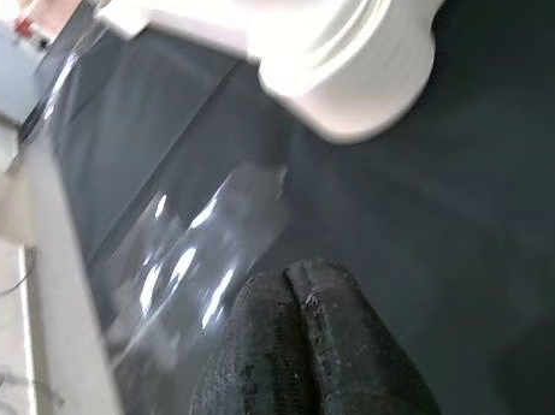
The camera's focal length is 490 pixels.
range delta the point at 348,64 minus the point at 521,298:
35 mm
the point at 485,187 depth:
139 mm
measured depth of the point at 326,203:
176 mm
viewer distance to the point at 326,377:
64 mm
the point at 146,371 distance from lens:
195 mm
d(the point at 326,377, the point at 371,250):
93 mm
